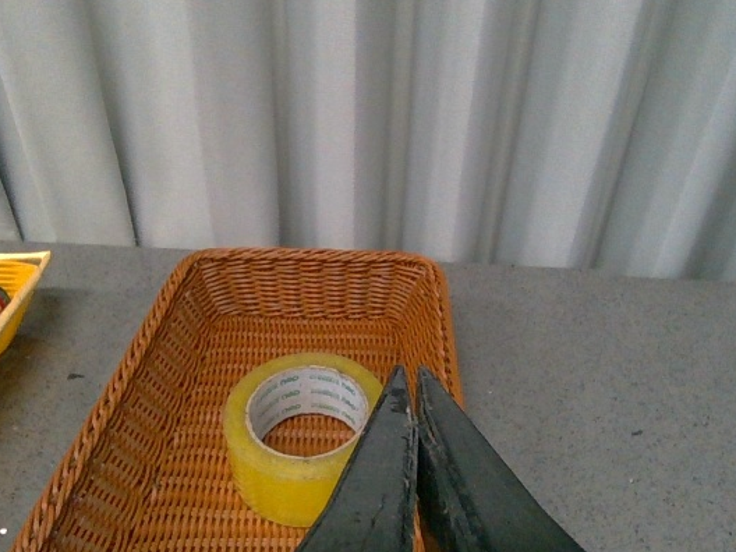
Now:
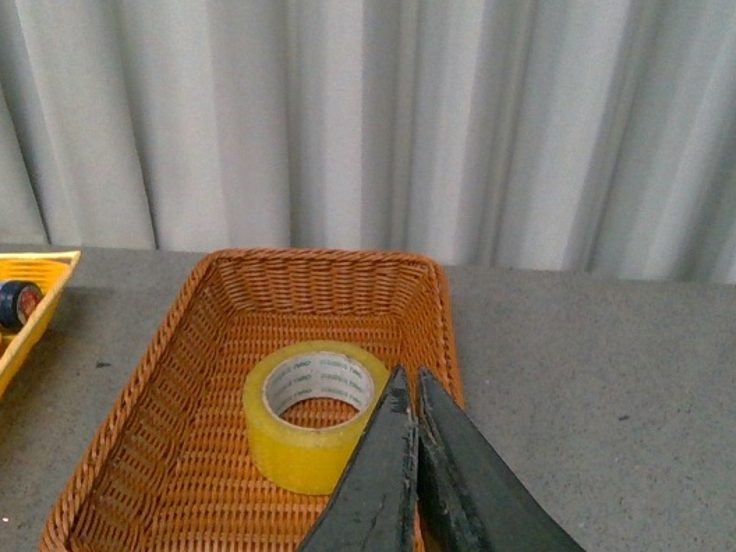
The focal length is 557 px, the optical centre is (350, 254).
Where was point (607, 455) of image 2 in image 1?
[620, 475]
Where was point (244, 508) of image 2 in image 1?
[226, 543]
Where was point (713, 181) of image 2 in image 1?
[727, 174]
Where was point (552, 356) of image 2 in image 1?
[559, 363]
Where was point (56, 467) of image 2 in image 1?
[20, 495]
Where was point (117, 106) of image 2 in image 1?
[90, 94]
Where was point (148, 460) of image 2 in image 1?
[119, 490]
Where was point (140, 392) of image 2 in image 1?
[110, 414]
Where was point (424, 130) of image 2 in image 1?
[421, 119]
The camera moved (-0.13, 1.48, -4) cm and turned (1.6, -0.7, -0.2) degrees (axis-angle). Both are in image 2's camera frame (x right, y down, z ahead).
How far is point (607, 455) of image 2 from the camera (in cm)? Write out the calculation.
Same point in image 1: (620, 475)
Lens distortion: small
Without the rotation = (620, 475) rotated by (-1.6, 0.7, 0.2) degrees = (631, 496)
Disparity in y = 496 - 455 = 41 px
Pixels from centre = 496 - 254 = 242 px
Depth = (focal length · move down - pixels from centre · move ahead) / disparity = (557 · 1.48 - 242 · (-4)) / 41 = (824.36 - (-968)) / 41 = 1792.36 / 41 = 43.7 cm
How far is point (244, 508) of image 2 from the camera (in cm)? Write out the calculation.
Same point in image 1: (226, 543)
Lens distortion: small
Without the rotation = (226, 543) rotated by (-1.6, 0.7, 0.2) degrees = (230, 562)
Disparity in y = 562 - 508 = 54 px
Pixels from centre = 562 - 254 = 308 px
Depth = (focal length · move down - pixels from centre · move ahead) / disparity = (557 · 1.48 - 308 · (-4)) / 54 = (824.36 - (-1232)) / 54 = 2056.36 / 54 = 38.1 cm
